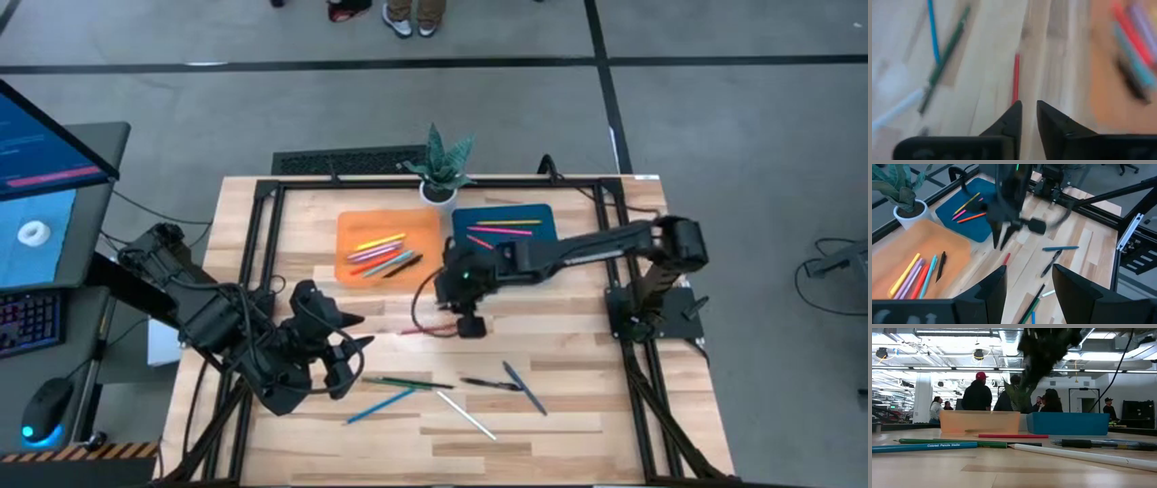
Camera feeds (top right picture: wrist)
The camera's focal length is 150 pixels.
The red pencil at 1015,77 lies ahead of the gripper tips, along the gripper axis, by 118 mm.
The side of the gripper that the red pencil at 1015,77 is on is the left.
